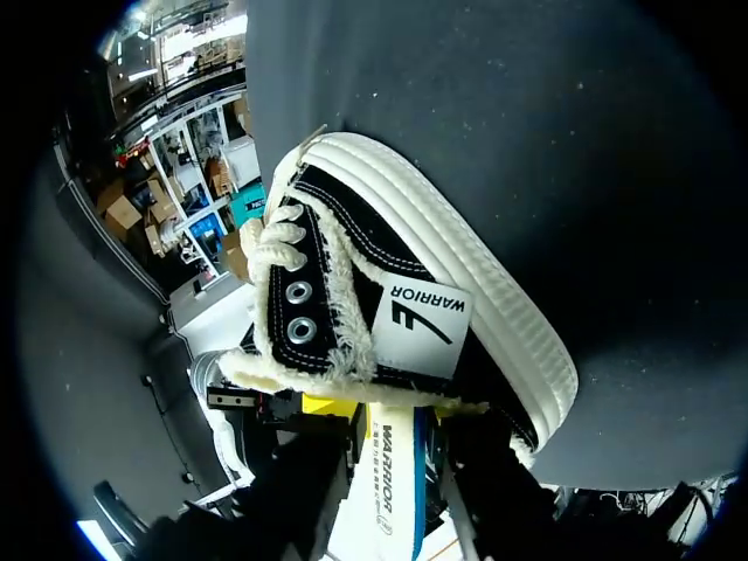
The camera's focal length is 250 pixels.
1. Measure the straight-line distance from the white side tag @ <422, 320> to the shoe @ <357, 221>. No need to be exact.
2 in
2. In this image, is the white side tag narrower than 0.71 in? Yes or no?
no
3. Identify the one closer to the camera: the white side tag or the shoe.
the white side tag
